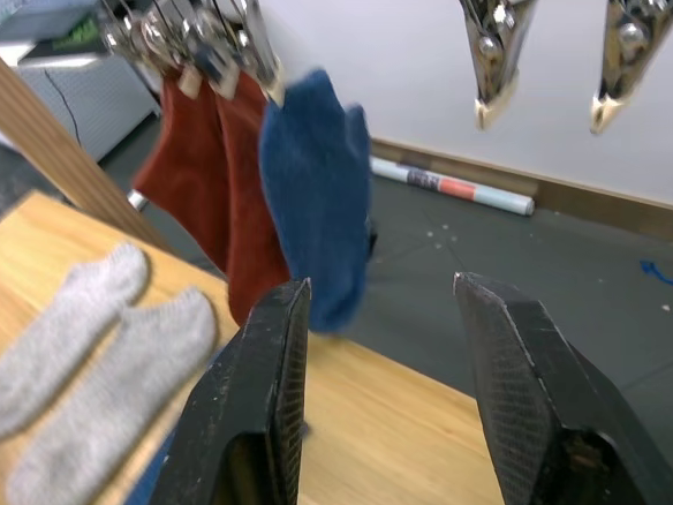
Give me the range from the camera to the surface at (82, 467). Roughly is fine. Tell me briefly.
Approximately 30 cm.
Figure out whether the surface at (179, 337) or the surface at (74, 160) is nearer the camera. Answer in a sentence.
That would be the surface at (179, 337).
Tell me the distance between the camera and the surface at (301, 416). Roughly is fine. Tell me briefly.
Around 8 cm.
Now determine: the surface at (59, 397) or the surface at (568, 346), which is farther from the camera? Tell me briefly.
The surface at (59, 397).
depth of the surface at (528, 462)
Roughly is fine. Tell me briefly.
Roughly 6 cm.
